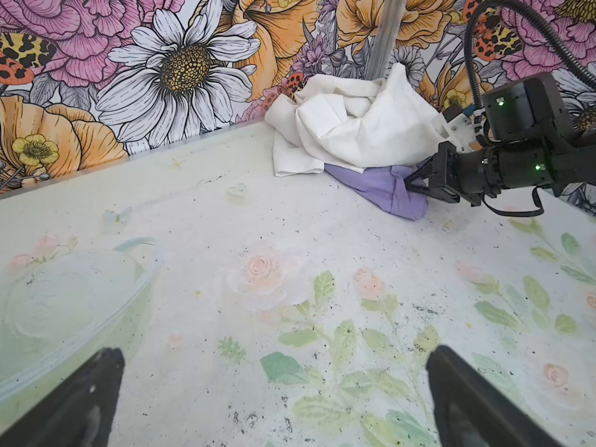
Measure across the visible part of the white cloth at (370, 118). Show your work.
True size ≈ 31.0 cm
Endpoints: (279, 132), (434, 109)
Apparent size = √((434 − 279)² + (132 − 109)²) = 157 px
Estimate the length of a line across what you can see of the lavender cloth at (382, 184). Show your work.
True size ≈ 18.4 cm
Endpoints: (325, 165), (426, 199)
Apparent size = √((426 − 325)² + (199 − 165)²) = 107 px
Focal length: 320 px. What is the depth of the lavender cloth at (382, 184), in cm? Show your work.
Depth = focal length × true size ÷ apparent size = 320 × 18.4 ÷ 107 = 55.0 cm
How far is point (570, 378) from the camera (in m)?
0.367
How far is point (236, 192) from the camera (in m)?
0.555
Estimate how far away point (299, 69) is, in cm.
77.9
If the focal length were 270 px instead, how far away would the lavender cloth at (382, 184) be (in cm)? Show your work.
Depth = focal length × true size ÷ apparent size = 270 × 18.4 ÷ 107 = 46.4 cm
